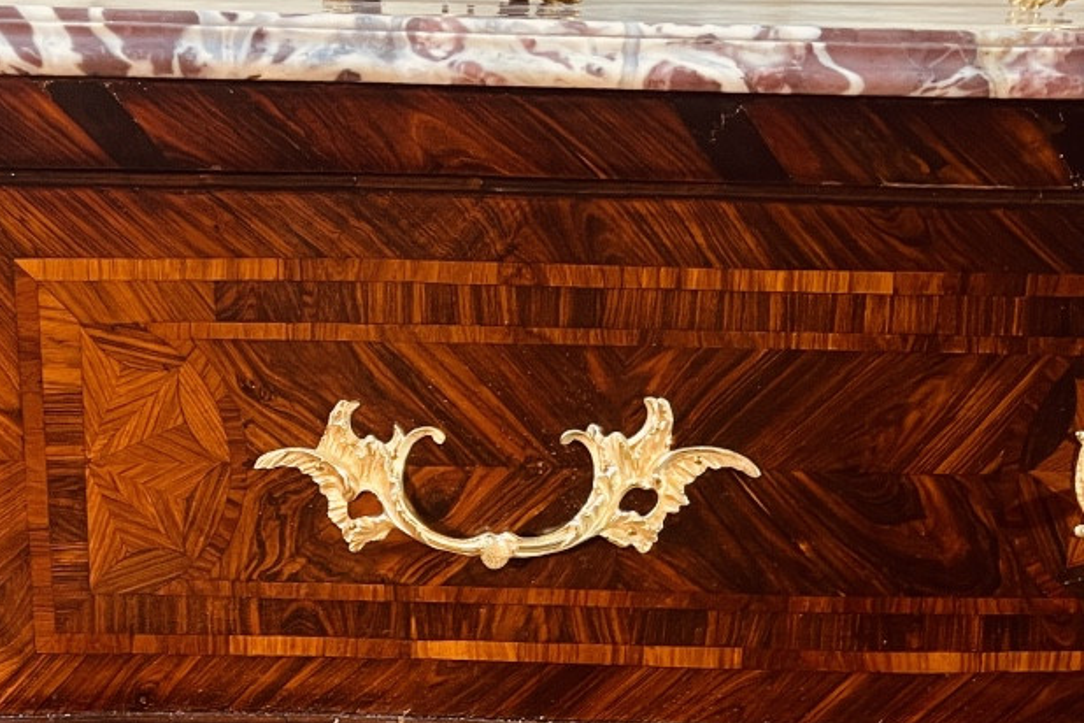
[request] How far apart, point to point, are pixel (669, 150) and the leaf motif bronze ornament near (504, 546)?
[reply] 19 cm
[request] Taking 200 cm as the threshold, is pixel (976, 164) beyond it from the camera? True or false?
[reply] false
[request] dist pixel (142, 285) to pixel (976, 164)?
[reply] 36 cm
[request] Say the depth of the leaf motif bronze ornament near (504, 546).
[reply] 113 cm
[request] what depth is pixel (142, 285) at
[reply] 110 cm
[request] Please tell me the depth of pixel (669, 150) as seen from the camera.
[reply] 107 cm
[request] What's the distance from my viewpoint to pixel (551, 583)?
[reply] 114 cm
